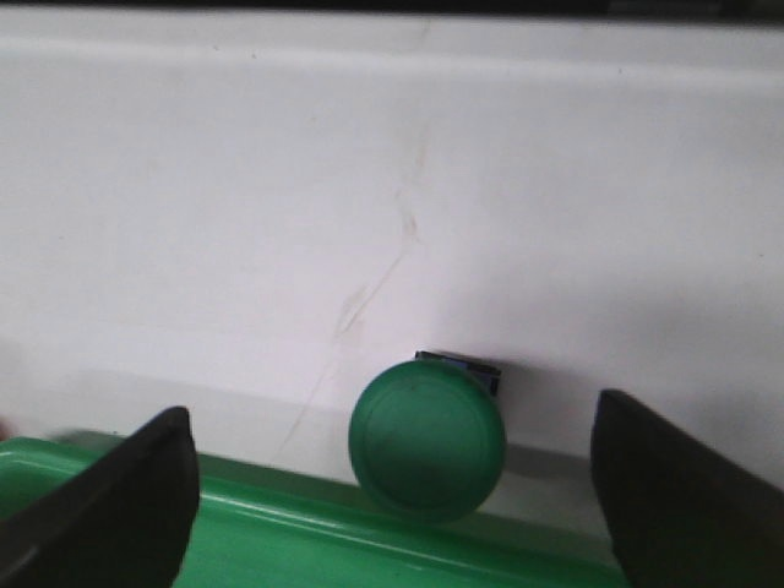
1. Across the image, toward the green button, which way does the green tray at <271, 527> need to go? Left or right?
Right.
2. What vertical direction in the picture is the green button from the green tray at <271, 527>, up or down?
Up.
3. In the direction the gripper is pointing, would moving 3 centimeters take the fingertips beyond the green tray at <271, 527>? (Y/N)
N.
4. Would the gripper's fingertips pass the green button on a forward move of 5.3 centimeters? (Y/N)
Y.
